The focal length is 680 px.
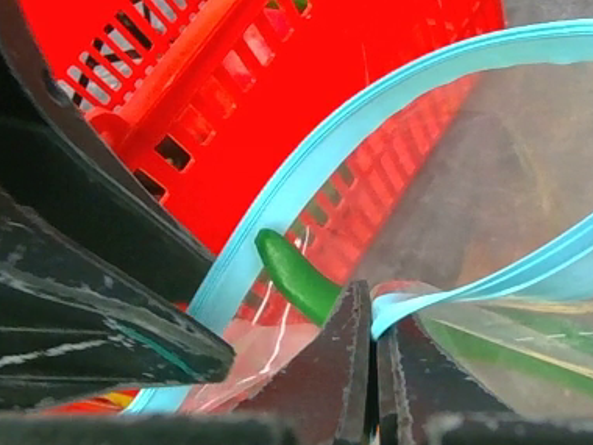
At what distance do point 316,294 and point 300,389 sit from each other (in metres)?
0.083

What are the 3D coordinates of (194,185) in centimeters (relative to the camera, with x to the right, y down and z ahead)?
(-4.4, -1.7, 31.1)

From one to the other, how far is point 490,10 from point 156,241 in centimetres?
35.1

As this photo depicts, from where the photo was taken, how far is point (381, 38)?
1.221 ft

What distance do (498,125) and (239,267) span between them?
13.05 inches

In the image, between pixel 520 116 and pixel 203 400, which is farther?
pixel 520 116

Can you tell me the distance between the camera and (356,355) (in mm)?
101

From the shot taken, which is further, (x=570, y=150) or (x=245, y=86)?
(x=570, y=150)

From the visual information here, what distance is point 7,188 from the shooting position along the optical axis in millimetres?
174

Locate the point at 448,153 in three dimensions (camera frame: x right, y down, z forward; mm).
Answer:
(110, -49, 475)

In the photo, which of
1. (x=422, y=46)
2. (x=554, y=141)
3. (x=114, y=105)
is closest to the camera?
(x=422, y=46)

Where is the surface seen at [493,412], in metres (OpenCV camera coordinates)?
(0.022, 0.021, 0.073)

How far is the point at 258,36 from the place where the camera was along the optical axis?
30.4cm

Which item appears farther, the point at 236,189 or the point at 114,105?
the point at 114,105

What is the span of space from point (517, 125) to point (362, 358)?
0.396 meters

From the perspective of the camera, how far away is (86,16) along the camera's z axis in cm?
54.7

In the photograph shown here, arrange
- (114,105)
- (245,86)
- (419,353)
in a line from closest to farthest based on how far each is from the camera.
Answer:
(419,353) < (245,86) < (114,105)

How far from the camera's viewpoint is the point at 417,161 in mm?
470

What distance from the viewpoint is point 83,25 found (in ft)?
1.800

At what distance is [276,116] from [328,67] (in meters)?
0.040

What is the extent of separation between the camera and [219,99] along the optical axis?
302 mm

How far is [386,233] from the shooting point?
46.9cm

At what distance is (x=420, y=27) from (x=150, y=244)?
0.877 ft
